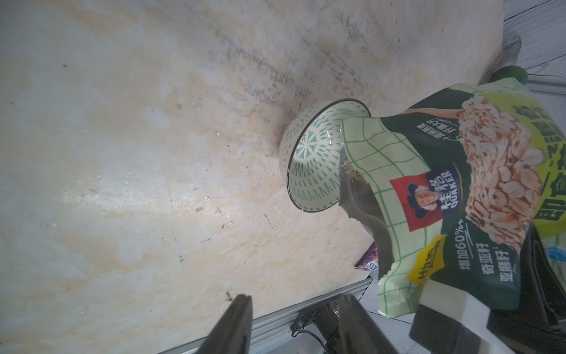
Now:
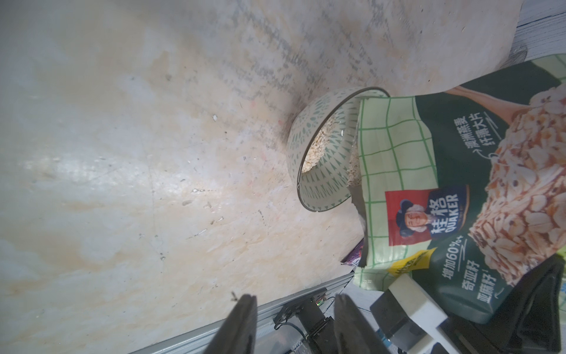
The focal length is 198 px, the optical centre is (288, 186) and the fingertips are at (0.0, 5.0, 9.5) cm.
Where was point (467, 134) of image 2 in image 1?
[431, 130]
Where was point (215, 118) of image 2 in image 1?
[219, 135]
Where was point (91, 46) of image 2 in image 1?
[122, 89]
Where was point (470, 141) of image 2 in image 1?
[437, 134]
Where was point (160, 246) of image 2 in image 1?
[179, 249]
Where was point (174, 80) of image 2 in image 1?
[184, 107]
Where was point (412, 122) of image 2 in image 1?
[385, 133]
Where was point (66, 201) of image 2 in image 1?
[105, 211]
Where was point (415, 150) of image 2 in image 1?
[398, 149]
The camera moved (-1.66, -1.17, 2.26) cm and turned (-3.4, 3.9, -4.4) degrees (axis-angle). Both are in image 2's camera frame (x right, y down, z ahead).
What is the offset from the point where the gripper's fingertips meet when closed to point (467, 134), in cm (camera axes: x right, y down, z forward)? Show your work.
In image 1: (431, 130)
Lens distortion: small
With the camera's turn undone = (431, 130) rotated by (3.4, -3.9, 4.4) degrees = (418, 130)
Parallax in x = 418 − 467 = -49 px
Pixels from centre = 418 − 288 = 130 px
Depth = (focal length × move right − pixels from centre × move ahead) ÷ parallax = (198 × (-1.66) − 130 × 2.26) ÷ (-49) = (-328.68 − 293.8) ÷ (-49) = -622.48 ÷ (-49) = 12.7 cm
Right of the camera ≈ 11.4 cm
Down from the camera ≈ -3.2 cm
From the fingertips = (right, down, depth) − fingertips = (11.4, -3.2, 12.7) − (0.0, 5.0, 9.5) = (11.4, -8.2, 3.2) cm
Would closing now pinch that exact spot? no
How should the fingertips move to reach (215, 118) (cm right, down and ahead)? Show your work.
In image 1: (219, 135)
Lens distortion: small
With the camera's turn undone = (219, 135) rotated by (3.4, -3.9, 4.4) degrees = (207, 115)
Parallax in x = 207 − 215 = -8 px, too small to triangulate
Depth ≈ 15.4 cm
Right of the camera ≈ -5.7 cm
Down from the camera ≈ -4.9 cm
From the fingertips = (right, down, depth) − fingertips = (-5.7, -4.9, 15.4) − (0.0, 5.0, 9.5) = (-5.7, -9.9, 5.9) cm
Would closing now pinch that exact spot? no
